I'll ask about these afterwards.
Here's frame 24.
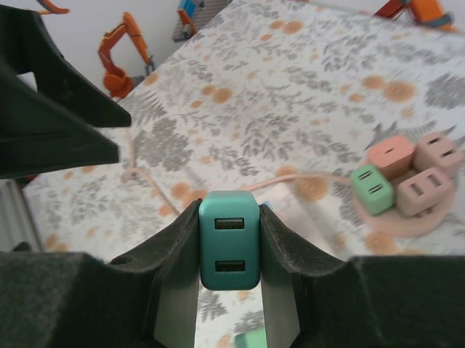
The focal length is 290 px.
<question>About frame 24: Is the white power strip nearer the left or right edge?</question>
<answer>left</answer>
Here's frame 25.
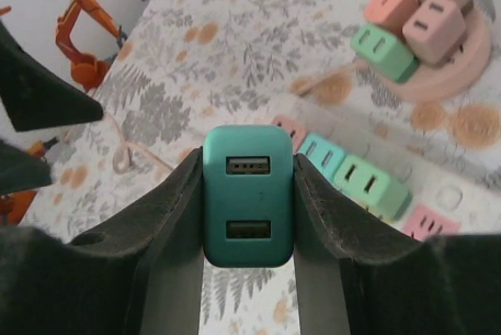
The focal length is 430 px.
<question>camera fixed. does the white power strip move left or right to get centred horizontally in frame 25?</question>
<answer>left</answer>
